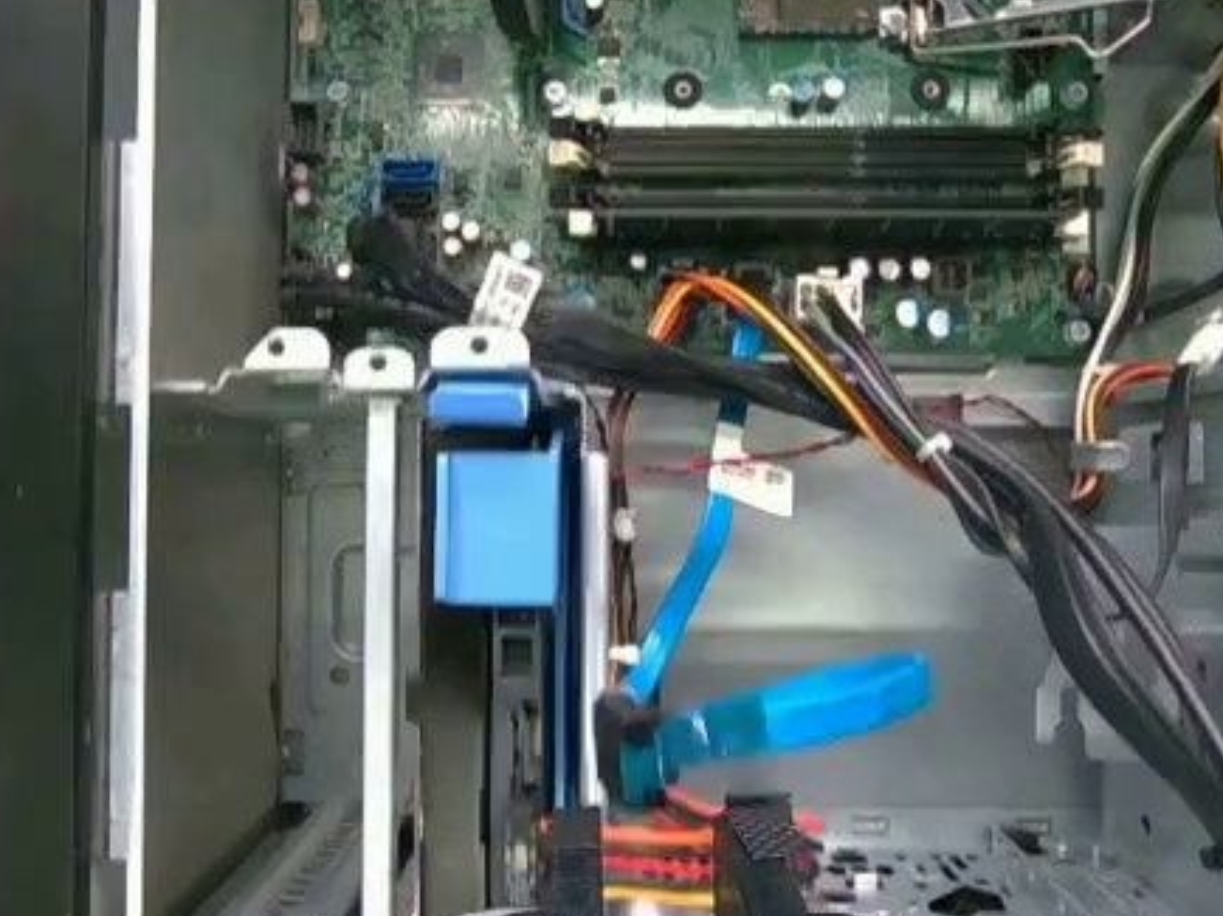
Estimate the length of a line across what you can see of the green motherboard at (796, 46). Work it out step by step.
True size ≈ 23.6 cm
Opposite edges: (295, 42), (1078, 49)
Size in pixels = √((1078 - 295)² + (49 - 42)²) = 783 px
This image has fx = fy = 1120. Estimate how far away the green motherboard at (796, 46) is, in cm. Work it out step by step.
Distance from the camera = focal length · true size / size in pixels = 1120 · 23.6 / 783 = 33.8 cm
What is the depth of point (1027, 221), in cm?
30.9
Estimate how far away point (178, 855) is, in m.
0.25
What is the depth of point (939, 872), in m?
0.32
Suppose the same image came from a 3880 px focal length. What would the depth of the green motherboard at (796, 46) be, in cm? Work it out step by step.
Distance from the camera = focal length · true size / size in pixels = 3880 · 23.6 / 783 = 116.9 cm
